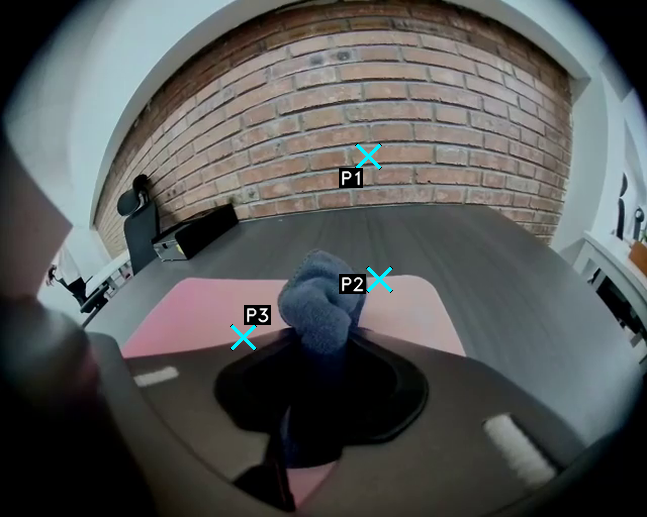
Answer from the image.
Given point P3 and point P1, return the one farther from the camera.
point P1
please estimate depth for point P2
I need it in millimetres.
187 mm
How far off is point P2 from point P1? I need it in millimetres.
355 mm
